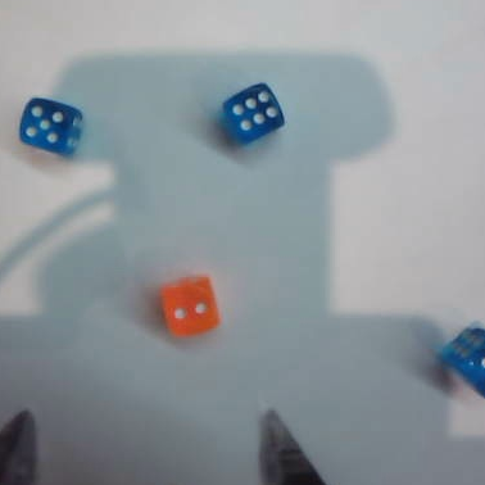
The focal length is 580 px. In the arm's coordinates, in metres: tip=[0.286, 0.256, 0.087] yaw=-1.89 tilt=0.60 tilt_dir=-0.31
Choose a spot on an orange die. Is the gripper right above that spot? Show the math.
Orange die: at (189, 303)
Going straight down, the gripper lands at: (171, 343)
Error right in the image: about 0.004 m
Error up in the image: about 0.012 m
Image right, in the arm's axes = (cos(yaw), sin(yaw)) = (cos(-1.89), sin(-1.89)) = (-0.314, -0.949)
Image up, in the arm's axes = (-sin(yaw), cos(yaw)) = (0.949, -0.314)
Move = error right * image right + error up * image up = 0.004 * (-0.314, -0.949) + 0.012 * (0.949, -0.314) = (0.010, -0.008) m
Target = tip + move = (0.286, 0.256) + (0.010, -0.008) = (0.296, 0.248) m
Distance to move = sqrt(0.010^2 + (-0.008)^2) = 0.013 m
Lined up (within 0.02 m)? 0.013 < 0.02, so yes
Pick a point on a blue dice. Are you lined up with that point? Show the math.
Blue dice: at (476, 354)
Going straight down, the gripper lands at: (171, 343)
Error right in the image: about 0.071 m
Error up in the image: about 0.001 m
Image right, in the arm's axes = (cos(yaw), sin(yaw)) = (cos(-1.89), sin(-1.89)) = (-0.314, -0.949)
Image up, in the arm's axes = (-sin(yaw), cos(yaw)) = (0.949, -0.314)
Move = error right * image right + error up * image up = 0.071 * (-0.314, -0.949) + 0.001 * (0.949, -0.314) = (-0.021, -0.068) m
Target = tip + move = (0.286, 0.256) + (-0.021, -0.068) = (0.265, 0.188) m
Distance to move = sqrt((-0.021)^2 + (-0.068)^2) = 0.071 m
Lined up (within 0.02 m)? 0.071 >= 0.02, so no
